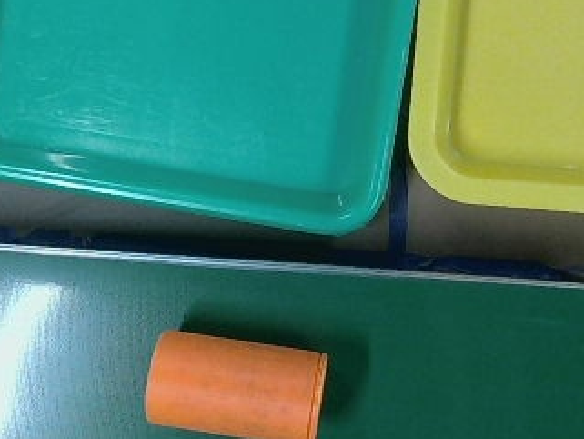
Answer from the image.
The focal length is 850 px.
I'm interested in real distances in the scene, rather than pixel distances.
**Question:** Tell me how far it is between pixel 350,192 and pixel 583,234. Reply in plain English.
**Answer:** Looks like 13.4 cm.

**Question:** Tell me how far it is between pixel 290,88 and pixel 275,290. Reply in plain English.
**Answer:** Looks like 12.2 cm.

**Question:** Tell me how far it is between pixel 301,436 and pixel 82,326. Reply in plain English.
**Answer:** Looks like 12.5 cm.

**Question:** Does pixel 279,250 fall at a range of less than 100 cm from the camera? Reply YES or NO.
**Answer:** YES.

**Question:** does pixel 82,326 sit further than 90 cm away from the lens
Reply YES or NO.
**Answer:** NO.

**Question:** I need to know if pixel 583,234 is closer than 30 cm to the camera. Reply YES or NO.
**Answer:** NO.

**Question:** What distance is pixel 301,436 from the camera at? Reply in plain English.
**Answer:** The camera is 39.8 cm from pixel 301,436.

